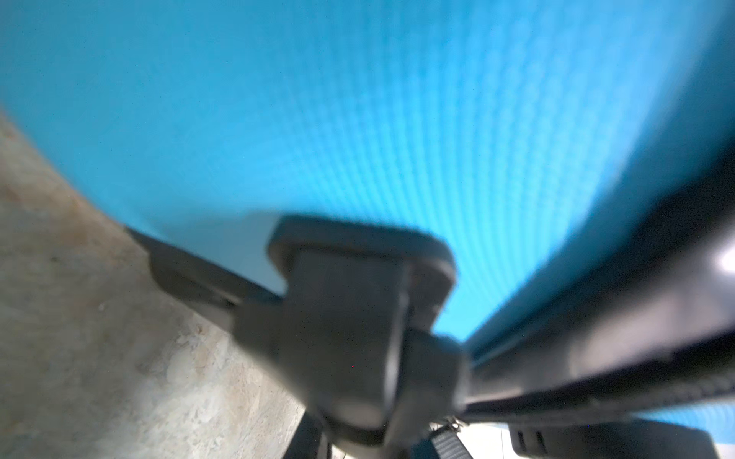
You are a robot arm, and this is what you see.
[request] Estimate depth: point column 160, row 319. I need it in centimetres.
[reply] 9.0cm.
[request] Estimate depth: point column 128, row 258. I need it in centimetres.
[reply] 7.9cm.
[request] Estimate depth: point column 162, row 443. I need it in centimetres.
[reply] 9.4cm.
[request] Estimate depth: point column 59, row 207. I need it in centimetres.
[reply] 6.3cm.
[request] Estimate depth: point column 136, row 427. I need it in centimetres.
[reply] 8.5cm.
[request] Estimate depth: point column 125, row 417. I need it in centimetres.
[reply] 8.1cm.
